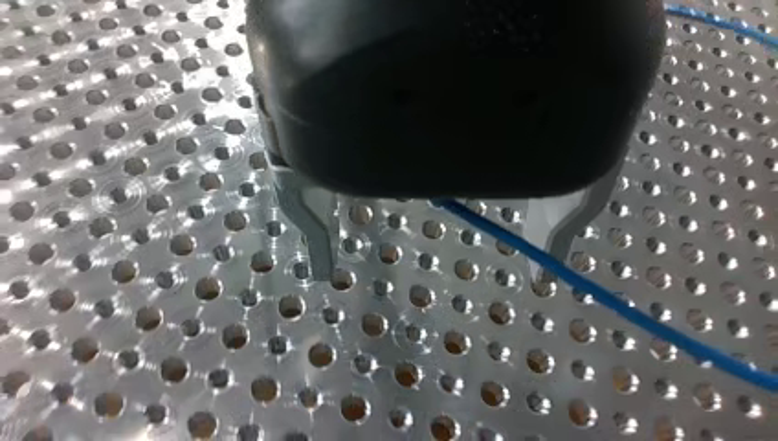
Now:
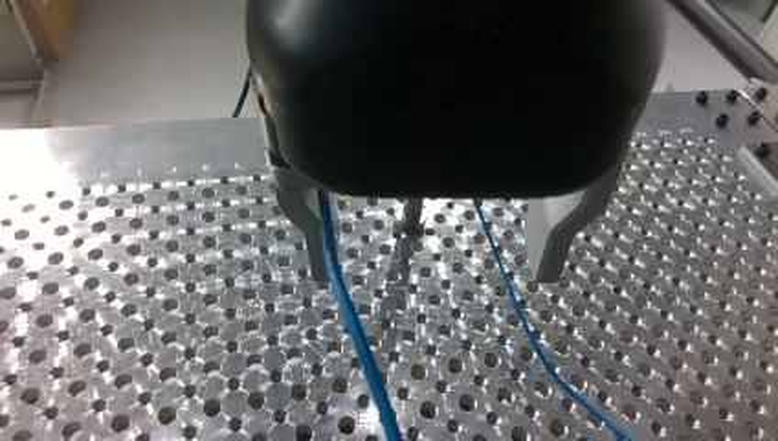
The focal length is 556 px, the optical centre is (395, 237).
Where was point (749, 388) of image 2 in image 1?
[706, 39]
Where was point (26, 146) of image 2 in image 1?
out of view
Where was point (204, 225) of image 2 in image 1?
[47, 21]
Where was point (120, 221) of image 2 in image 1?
out of view
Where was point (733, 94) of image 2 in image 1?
out of view
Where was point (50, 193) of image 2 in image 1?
out of view
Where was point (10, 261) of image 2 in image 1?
out of view
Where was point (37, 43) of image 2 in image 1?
out of view
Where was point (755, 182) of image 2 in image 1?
out of view
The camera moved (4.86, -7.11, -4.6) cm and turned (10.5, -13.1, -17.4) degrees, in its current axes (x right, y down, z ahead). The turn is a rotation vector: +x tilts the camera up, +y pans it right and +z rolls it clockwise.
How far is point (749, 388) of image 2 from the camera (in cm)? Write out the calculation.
Match in image 1: (706, 39)
Lens distortion: small
Without the rotation = (706, 39) rotated by (-10.5, 13.1, 17.4) degrees = (923, 257)
Disparity in x = 923 - 749 = 174 px
Pixels from centre = 923 - 395 = 528 px
Depth = (focal length * move right - pixels from centre * move ahead) / disparity = (556 * 4.86 - 528 * (-4.6)) / 174 = (2702.16 - (-2428.8)) / 174 = 5130.96 / 174 = 29.5 cm
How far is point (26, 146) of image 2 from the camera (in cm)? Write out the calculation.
Match in image 1: out of view, so can't triangulate
Depth by eye: about 35.6 cm
